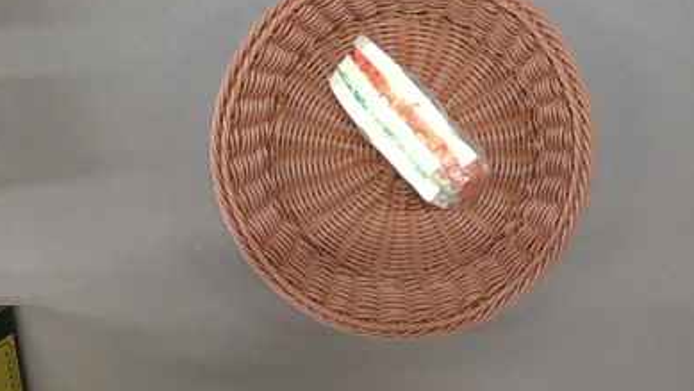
Operator: From one position equally far from both, which of the round reddish-brown wicker basket at (286, 229) or the sandwich would only fit entirely in the frame at a wider zoom?
[a] the round reddish-brown wicker basket
[b] the sandwich
Robot: a
Operator: If a sorter got both items wrong, which would it have put in the 'large' bin: the round reddish-brown wicker basket at (286, 229) or the sandwich?
[a] the round reddish-brown wicker basket
[b] the sandwich
Robot: b
